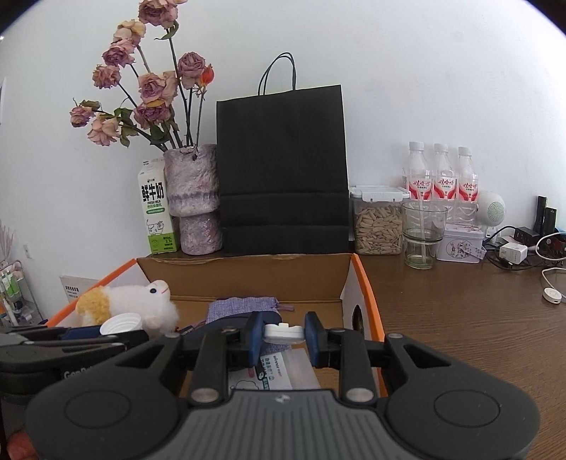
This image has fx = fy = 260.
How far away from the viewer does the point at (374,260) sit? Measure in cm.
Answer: About 47.9 centimeters from the camera.
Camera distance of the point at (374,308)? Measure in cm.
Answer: It's roughly 20.5 centimeters from the lens.
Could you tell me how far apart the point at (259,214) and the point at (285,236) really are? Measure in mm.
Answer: Roughly 67 millimeters.
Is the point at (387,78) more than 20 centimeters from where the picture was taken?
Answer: yes
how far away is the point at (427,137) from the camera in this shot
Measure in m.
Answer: The point at (427,137) sits about 0.480 meters away.
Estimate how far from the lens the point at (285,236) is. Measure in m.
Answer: Looks like 0.513 meters.
